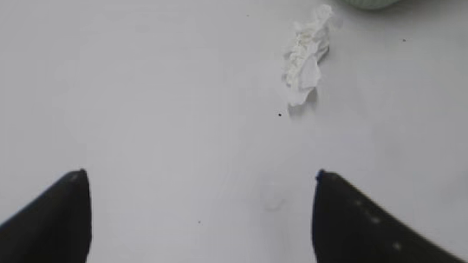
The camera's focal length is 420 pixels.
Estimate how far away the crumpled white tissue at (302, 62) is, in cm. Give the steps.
True size ~ 9.6 cm
Edge pixels: (289, 107), (320, 5)
Size in the image = sqrt((320 - 289)**2 + (107 - 5)**2) = 107 px
Distance = focal length * true size / size in the image = 420 * 9.6 / 107 = 37.7 cm
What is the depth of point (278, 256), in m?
0.317
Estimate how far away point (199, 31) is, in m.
0.421
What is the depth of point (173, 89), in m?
0.389
